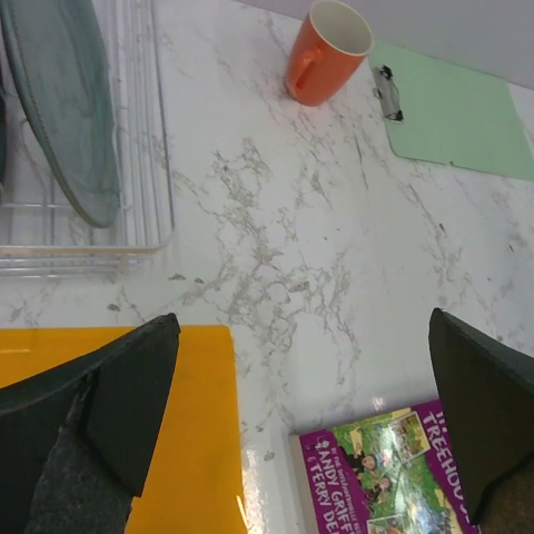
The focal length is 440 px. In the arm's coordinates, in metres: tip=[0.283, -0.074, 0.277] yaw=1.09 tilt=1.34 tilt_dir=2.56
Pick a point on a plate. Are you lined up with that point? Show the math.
Plate: at (57, 55)
Spot straight below the gripper: (181, 412)
Offset right in the picture ≈ -0.133 m
Offset up in the picture ≈ 0.219 m
Picture right, in the arm's axes = (cos(yaw), sin(yaw)) = (cos(1.09), sin(1.09)) = (0.462, 0.887)
Picture up, in the arm's axes = (-sin(yaw), cos(yaw)) = (-0.887, 0.462)
Move = offset right · picture right + offset up · picture up = -0.133 · (0.462, 0.887) + 0.219 · (-0.887, 0.462) = (-0.256, -0.017) m
Target = tip + move = (0.283, -0.074) + (-0.256, -0.017) = (0.027, -0.091) m
Distance to move = √((-0.256)² + (-0.017)²) = 0.257 m
Lined up (within 0.02 m)? 0.257 ≥ 0.02, so no
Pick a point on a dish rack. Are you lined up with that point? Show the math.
Dish rack: at (35, 236)
Spot straight below the gripper: (181, 412)
Offset right in the picture ≈ -0.141 m
Offset up in the picture ≈ 0.136 m
Picture right, in the arm's axes = (cos(yaw), sin(yaw)) = (cos(1.09), sin(1.09)) = (0.462, 0.887)
Picture up, in the arm's axes = (-sin(yaw), cos(yaw)) = (-0.887, 0.462)
Move = offset right · picture right + offset up · picture up = -0.141 · (0.462, 0.887) + 0.136 · (-0.887, 0.462) = (-0.186, -0.062) m
Target = tip + move = (0.283, -0.074) + (-0.186, -0.062) = (0.097, -0.136) m
Distance to move = √((-0.186)² + (-0.062)²) = 0.196 m
Lined up (within 0.02 m)? 0.196 ≥ 0.02, so no
